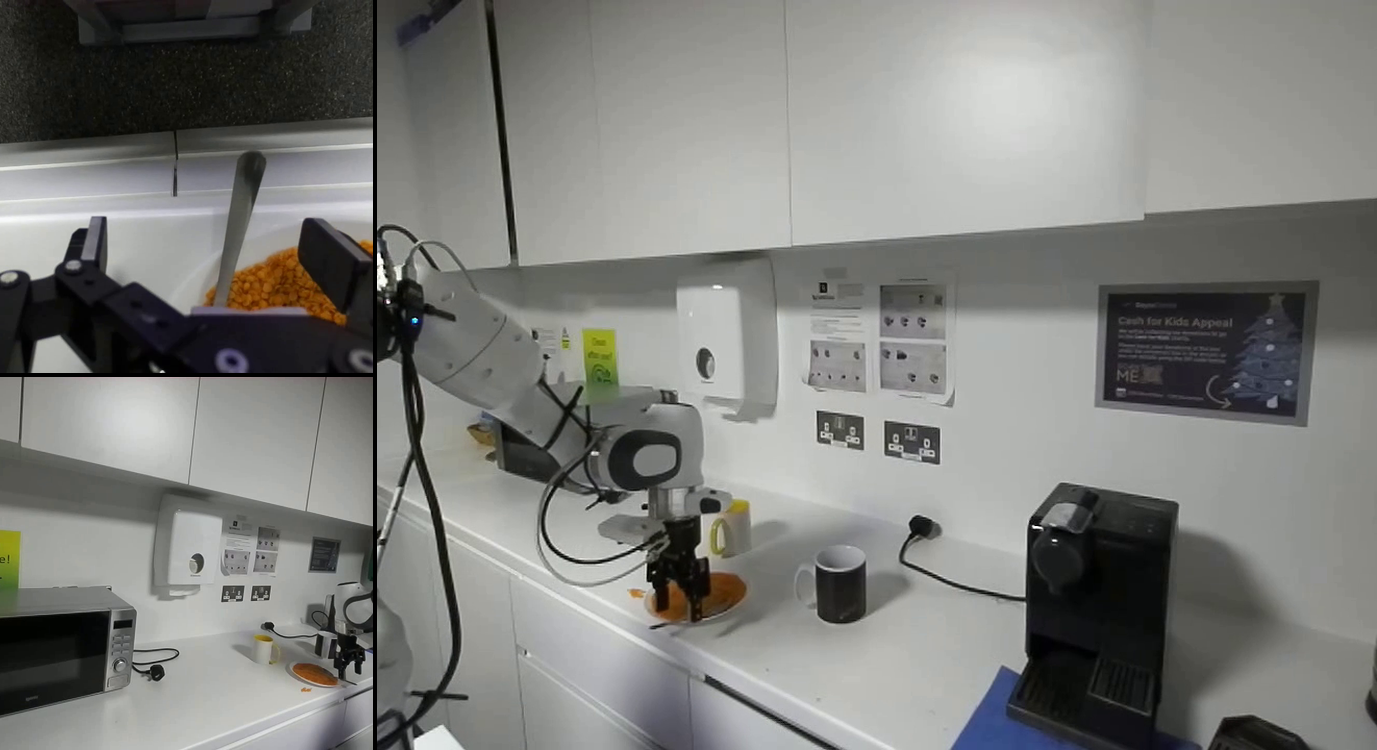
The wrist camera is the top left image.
> Please report the distance between the lens and the metal utensil located at [238, 225]. Answer in a sentence.
I'd estimate 0.180 meters.
> Compared with pixel [358, 24], is pixel [289, 256] closer to the camera? True or false?
true
> For pixel [3, 116] and pixel [97, 275], whose distance to the camera is larger? Answer in a sentence.
I think pixel [3, 116].
